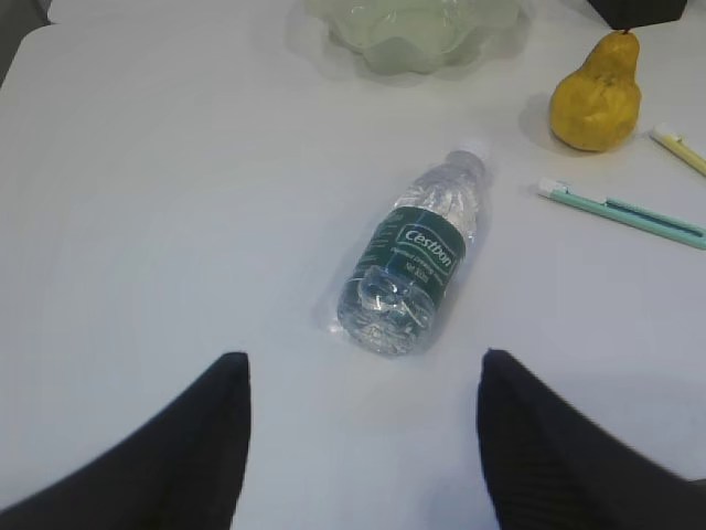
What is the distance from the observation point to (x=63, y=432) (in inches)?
13.67

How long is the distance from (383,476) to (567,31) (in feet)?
1.573

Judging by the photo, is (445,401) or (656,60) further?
(656,60)

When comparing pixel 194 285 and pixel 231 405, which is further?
pixel 194 285

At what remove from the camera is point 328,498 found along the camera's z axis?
313mm

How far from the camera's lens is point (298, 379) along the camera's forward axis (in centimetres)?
35.7

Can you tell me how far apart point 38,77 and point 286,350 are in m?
0.435

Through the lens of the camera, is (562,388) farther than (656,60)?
No

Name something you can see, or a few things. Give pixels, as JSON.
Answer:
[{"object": "water bottle", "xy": [410, 255]}]

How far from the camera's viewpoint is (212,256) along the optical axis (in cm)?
42.2

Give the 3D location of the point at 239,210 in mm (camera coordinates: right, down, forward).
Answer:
(-95, -30, 449)

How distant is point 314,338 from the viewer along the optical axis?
374 mm

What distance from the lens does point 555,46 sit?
552 millimetres

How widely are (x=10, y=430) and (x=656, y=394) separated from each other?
40.7 centimetres

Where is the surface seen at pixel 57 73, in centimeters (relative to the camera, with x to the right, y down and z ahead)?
(-31.5, -18.4, 58.1)

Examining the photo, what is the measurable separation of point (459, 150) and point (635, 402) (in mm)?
211

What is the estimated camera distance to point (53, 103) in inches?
21.67

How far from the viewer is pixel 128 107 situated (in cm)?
53.8
